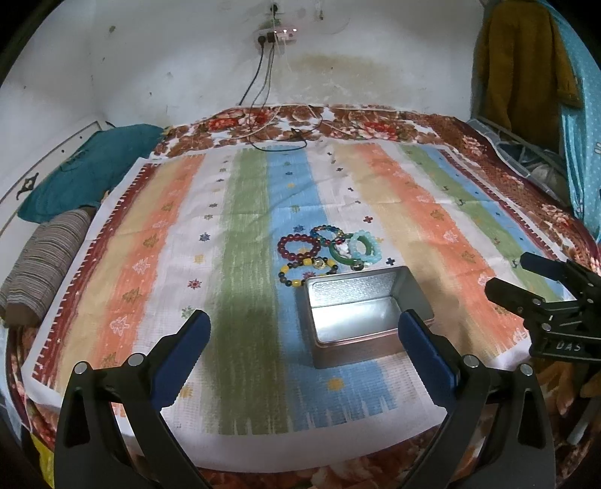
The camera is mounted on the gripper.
How far is it from the spot at (132, 340) over to the spot at (278, 377)?
1: 59.7 centimeters
2: 36.6 centimeters
3: 13.8 centimeters
4: 22.5 centimeters
4
Can you measure the spot at (141, 218) to the spot at (410, 177)?
1: 75.6 centimeters
2: 106.6 centimeters
1
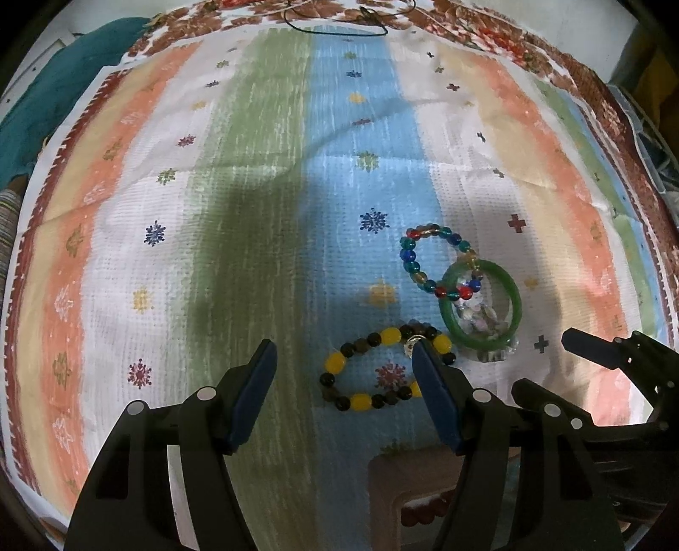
How far is it from the spot at (277, 416) over to the spot at (211, 76)?
1: 136.8 centimeters
2: 75.3 centimeters
3: 41.5 centimeters
4: 248.4 centimeters
3
Can you measure the spot at (410, 75) to the spot at (349, 117)?
1: 29.4 centimeters
2: 15.1 centimeters
2
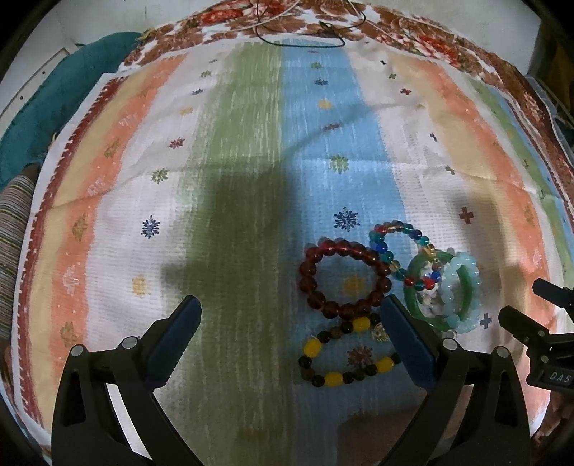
How far is it from the spot at (423, 145) over to the spot at (372, 401)?
1: 7.1 centimeters
2: 14.0 centimeters
3: 3.6 centimeters
4: 27.7 centimeters
4
Can you measure the spot at (436, 290) to the spot at (292, 294)?
1: 6.1 centimeters
2: 12.8 centimeters
2
